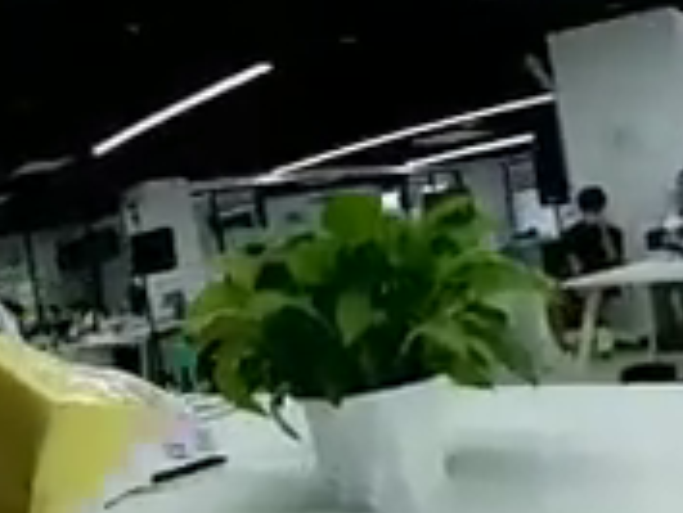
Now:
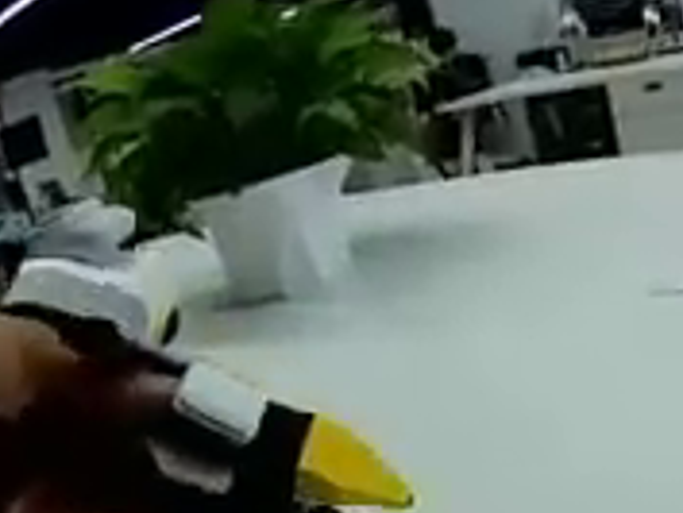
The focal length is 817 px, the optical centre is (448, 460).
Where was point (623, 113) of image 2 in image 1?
out of view
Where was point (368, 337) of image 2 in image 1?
out of view
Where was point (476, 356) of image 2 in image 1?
out of view
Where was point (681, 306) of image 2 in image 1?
out of view
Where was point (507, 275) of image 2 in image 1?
out of view
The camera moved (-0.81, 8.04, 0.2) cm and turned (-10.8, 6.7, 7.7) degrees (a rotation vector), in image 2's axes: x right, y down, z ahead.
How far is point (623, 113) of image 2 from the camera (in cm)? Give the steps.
In image 1: out of view, so can't triangulate
Depth ≈ 299.8 cm
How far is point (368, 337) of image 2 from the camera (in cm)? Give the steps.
In image 1: out of view, so can't triangulate
Depth ≈ 65.1 cm
